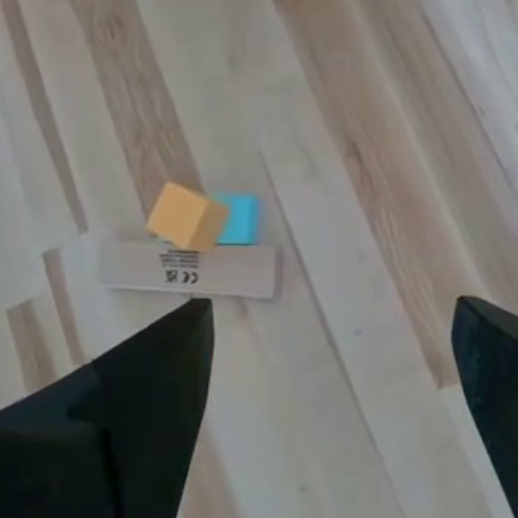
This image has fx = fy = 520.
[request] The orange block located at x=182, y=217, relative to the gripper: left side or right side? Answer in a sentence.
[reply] To reach the orange block located at x=182, y=217, the hand has to go left.
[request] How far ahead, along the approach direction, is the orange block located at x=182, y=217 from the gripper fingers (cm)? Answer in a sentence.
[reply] Along the gripper's pointing direction, the orange block located at x=182, y=217 lies ahead of the fingertips by 17.6 cm.
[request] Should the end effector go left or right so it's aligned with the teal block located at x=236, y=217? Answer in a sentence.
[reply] To bring the tool in line with the teal block located at x=236, y=217, nudge it left.
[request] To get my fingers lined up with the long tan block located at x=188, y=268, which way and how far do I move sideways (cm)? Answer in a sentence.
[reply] To line the gripper up with the long tan block located at x=188, y=268, it needs to move 7.0 cm left.
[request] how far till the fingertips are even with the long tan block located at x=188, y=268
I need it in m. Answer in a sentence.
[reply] Only counting the approach direction, the long tan block located at x=188, y=268 is forward of the fingertip plane by 0.195 m.
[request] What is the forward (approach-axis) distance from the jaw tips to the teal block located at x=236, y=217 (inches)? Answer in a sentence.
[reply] Depth-wise, along the approach, the teal block located at x=236, y=217 lies in front of the fingers by 7.8 in.
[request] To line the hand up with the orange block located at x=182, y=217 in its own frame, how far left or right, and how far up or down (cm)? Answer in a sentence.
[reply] Aligning the claw with the orange block located at x=182, y=217 in the gripper's frame takes 6.8 cm left and 3.7 cm down.
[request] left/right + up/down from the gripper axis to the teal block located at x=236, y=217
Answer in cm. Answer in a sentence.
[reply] To line the gripper up with the teal block located at x=236, y=217 in its own frame, it should move 4.0 cm left and 4.5 cm down.
